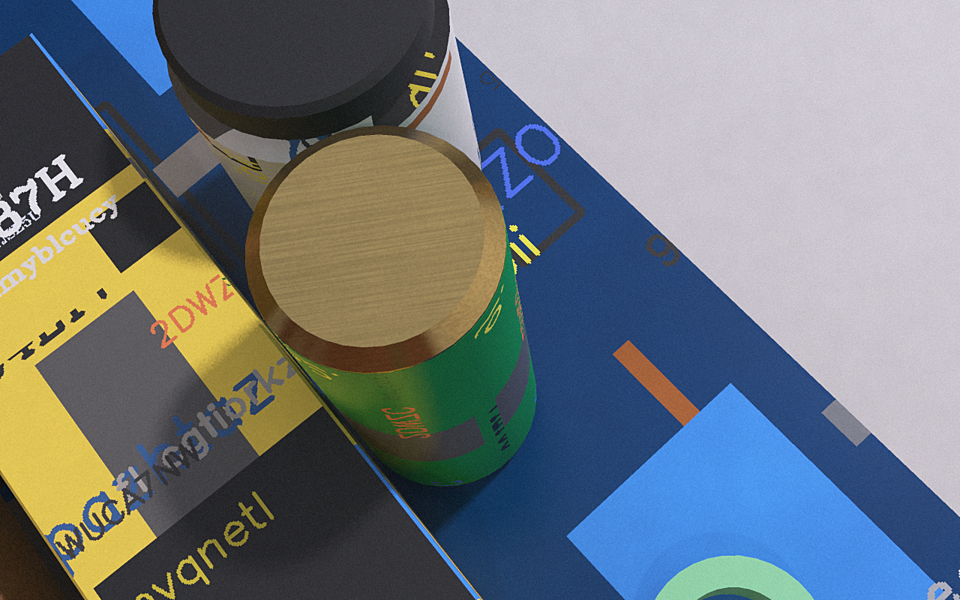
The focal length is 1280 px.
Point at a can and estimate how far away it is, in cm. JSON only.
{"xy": [399, 298], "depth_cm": 24.8}
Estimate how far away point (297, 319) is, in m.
0.25
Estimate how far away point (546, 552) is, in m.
0.36
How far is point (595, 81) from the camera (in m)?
1.33
